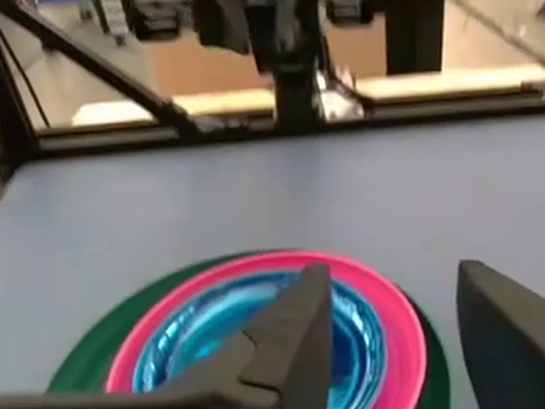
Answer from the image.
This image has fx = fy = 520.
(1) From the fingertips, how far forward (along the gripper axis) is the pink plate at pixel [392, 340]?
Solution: The pink plate at pixel [392, 340]: 18.3 cm.
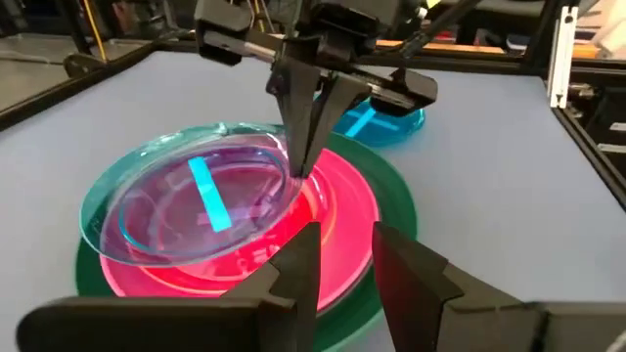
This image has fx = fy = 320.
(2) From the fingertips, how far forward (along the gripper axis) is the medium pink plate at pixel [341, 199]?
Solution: The medium pink plate at pixel [341, 199]: 12.4 cm.
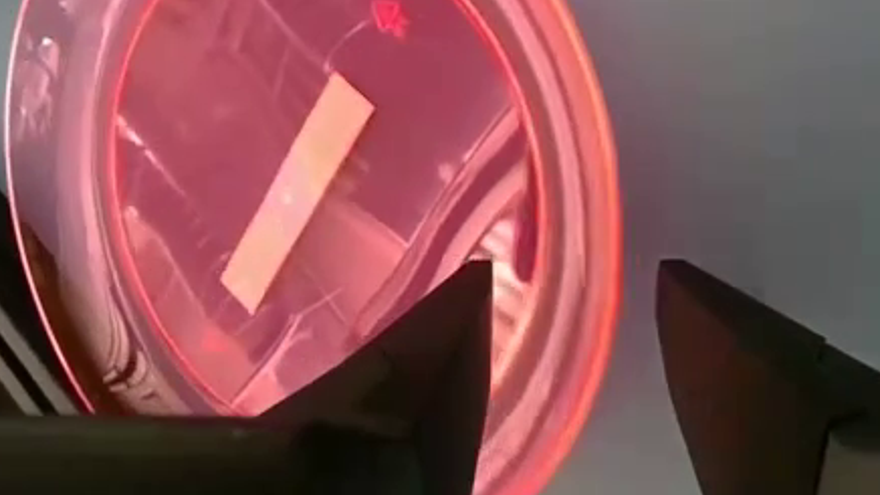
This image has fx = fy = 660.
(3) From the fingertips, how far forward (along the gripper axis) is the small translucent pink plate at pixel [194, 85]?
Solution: The small translucent pink plate at pixel [194, 85]: 5.2 cm.
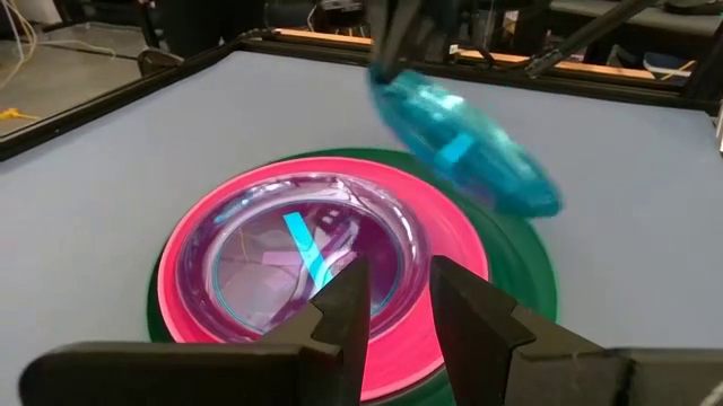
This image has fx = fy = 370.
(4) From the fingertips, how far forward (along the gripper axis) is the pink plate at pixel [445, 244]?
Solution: The pink plate at pixel [445, 244]: 11.8 cm.
